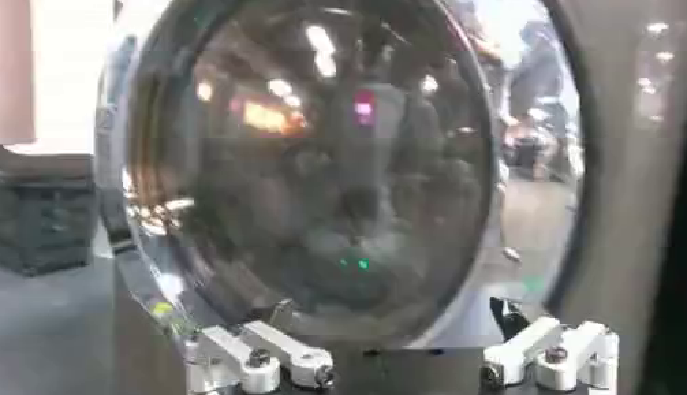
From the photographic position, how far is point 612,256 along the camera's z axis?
1.231ft

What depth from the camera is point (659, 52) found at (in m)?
0.345

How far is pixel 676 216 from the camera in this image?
1.159 ft

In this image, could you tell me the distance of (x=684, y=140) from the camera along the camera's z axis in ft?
1.139

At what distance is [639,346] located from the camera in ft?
1.216

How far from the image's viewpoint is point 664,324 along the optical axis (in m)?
0.359

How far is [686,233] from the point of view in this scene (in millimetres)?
349
